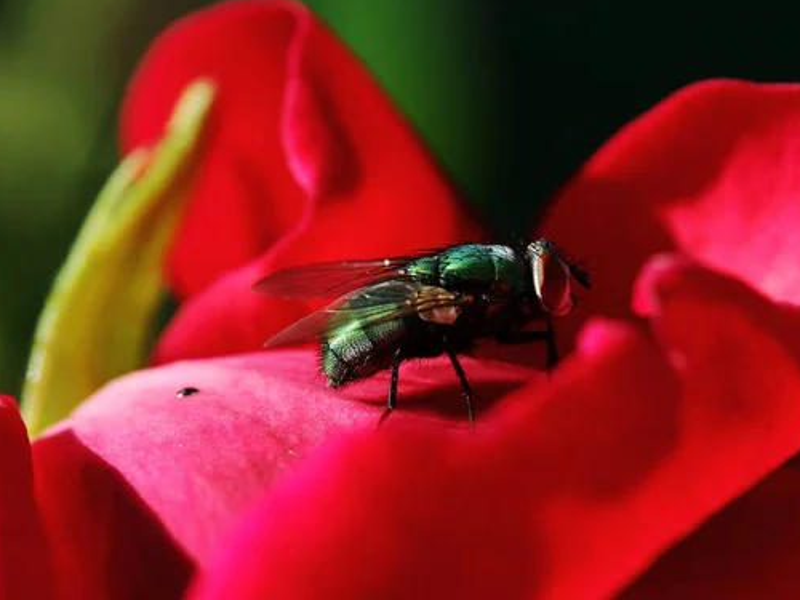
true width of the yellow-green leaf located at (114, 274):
0.3 centimetres
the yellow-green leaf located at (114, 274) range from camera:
7.2 centimetres
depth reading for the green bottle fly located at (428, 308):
6.6 centimetres
